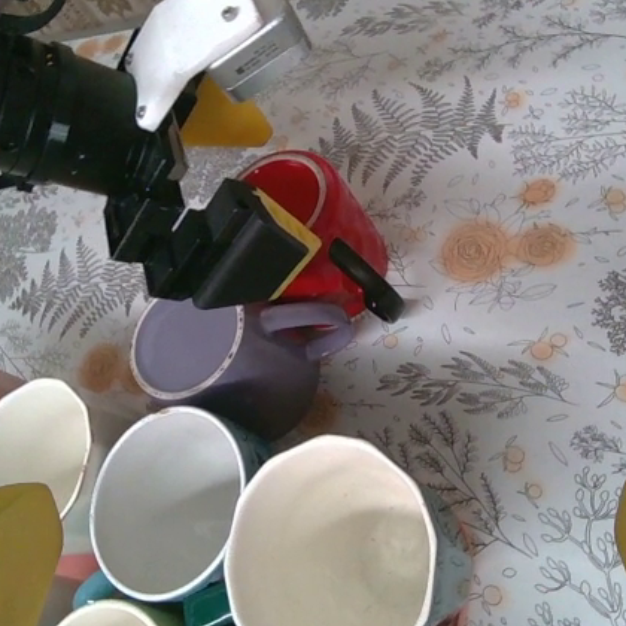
[request] Drawing a vertical line through the purple mug @ (200, 361), how many of the cream mug @ (327, 547) and the purple mug @ (200, 361) lie strictly to its left in the picture: one or none?
a: one b: none
[reply] b: none
[request] Were the photo reflected across its vertical midline, where would the purple mug @ (200, 361) end up, right or left?
a: right b: left
[reply] a: right
[request] Rejecting the object shown lower in the frame, which of the purple mug @ (200, 361) or the cream mug @ (327, 547) would be chosen?
a: the purple mug b: the cream mug
[reply] a: the purple mug
